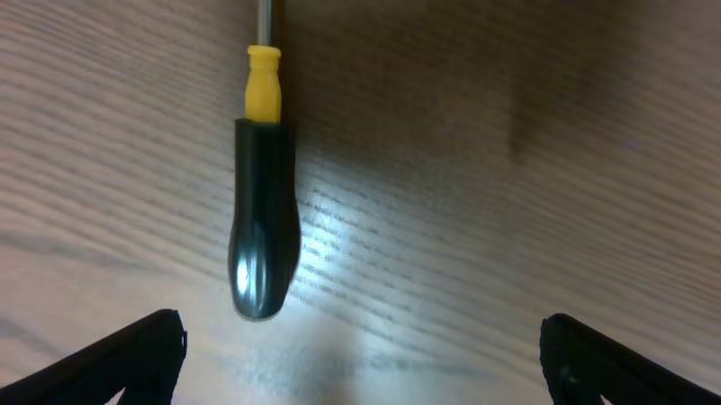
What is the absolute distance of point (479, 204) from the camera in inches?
5.55

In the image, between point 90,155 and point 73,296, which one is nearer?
point 90,155

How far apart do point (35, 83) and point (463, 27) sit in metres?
0.155

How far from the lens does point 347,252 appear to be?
0.490 feet

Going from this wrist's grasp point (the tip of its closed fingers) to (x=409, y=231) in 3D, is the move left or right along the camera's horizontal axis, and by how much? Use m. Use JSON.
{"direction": "right", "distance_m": 0.019}

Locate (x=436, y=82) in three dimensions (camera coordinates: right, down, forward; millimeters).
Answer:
(26, -42, 128)

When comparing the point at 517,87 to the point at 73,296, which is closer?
the point at 517,87

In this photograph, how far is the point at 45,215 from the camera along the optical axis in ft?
0.490

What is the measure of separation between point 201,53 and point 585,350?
14.3 centimetres

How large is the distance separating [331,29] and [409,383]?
153mm

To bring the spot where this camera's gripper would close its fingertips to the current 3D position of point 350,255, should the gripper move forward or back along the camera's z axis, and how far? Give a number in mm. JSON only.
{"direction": "forward", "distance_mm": 55}

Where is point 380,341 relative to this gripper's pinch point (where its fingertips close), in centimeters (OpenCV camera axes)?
(0.9, 2.8, 6.8)

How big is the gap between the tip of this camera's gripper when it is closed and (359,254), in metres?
0.056

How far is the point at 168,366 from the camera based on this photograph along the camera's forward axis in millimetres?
89

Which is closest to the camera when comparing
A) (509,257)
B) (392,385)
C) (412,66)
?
(412,66)

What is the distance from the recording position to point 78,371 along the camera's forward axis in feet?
0.205

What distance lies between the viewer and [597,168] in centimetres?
13.5

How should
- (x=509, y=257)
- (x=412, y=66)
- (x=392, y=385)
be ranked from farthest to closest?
(x=392, y=385), (x=509, y=257), (x=412, y=66)

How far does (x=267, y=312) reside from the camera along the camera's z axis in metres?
0.138

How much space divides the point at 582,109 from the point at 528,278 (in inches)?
2.69

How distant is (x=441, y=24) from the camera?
0.399 feet

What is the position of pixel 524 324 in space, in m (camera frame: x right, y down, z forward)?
(0.070, 0.052, 0.157)

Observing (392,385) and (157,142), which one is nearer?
(157,142)

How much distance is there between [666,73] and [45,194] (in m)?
0.237

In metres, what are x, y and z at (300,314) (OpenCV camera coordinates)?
(-0.028, 0.049, 0.160)

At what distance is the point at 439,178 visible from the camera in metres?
0.138

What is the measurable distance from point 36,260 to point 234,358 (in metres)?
0.095
